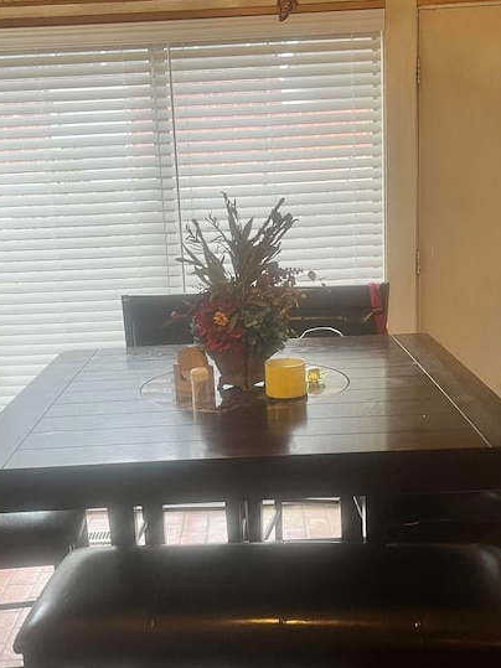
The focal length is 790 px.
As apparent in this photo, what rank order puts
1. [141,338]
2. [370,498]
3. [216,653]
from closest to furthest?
[216,653], [370,498], [141,338]

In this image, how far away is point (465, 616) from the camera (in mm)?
1429

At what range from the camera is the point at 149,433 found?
165cm

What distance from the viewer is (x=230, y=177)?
10.5 feet

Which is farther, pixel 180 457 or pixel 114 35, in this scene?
pixel 114 35

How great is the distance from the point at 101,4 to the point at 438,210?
5.04 feet

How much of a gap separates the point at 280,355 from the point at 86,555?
3.08 feet

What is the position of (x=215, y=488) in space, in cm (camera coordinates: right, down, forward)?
(-7, 30, 149)

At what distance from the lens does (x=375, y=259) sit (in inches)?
128

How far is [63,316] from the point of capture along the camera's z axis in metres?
3.28

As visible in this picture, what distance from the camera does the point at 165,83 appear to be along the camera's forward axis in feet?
10.3

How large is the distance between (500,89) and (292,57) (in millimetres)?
823

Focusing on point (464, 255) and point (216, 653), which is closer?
point (216, 653)

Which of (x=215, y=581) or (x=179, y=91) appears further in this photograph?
(x=179, y=91)

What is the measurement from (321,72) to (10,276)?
1493mm

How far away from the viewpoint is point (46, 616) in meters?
1.49

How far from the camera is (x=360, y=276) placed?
10.7 ft

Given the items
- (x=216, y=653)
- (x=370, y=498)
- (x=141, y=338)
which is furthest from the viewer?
(x=141, y=338)

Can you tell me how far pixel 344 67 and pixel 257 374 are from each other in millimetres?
1653

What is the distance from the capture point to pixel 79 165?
3.18 m

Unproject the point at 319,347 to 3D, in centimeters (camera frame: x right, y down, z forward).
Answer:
(22, 4, 248)

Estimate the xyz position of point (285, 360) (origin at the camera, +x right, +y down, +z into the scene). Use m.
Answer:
(0.09, 0.06, 1.91)

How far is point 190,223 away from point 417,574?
6.52ft
